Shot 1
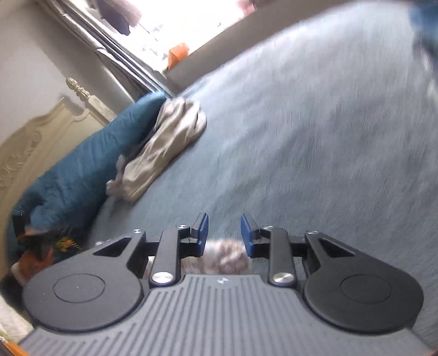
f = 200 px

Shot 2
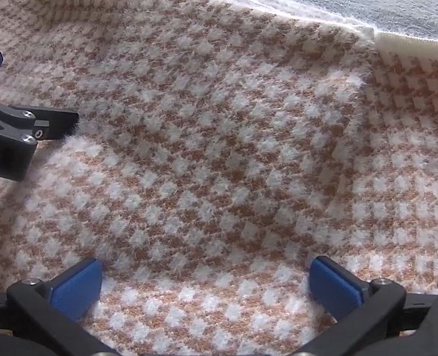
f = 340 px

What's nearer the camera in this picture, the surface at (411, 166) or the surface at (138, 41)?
The surface at (411, 166) sits closer.
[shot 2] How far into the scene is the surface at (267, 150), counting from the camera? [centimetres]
Depth: 17.9 cm.
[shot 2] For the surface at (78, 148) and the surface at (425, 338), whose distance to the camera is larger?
The surface at (78, 148) is more distant.
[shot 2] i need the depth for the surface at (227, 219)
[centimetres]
Its depth is about 17.5 cm.
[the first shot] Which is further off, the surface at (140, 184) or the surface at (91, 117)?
The surface at (91, 117).
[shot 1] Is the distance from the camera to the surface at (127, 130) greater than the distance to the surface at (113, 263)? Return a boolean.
True
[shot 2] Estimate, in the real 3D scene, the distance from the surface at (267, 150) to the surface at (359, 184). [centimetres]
roughly 5.5 cm
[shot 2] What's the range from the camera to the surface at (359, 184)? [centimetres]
17.5 cm, roughly.
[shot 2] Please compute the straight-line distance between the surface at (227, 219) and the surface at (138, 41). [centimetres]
Looks like 13.7 cm.
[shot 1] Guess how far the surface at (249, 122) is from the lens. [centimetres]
48.6 cm.
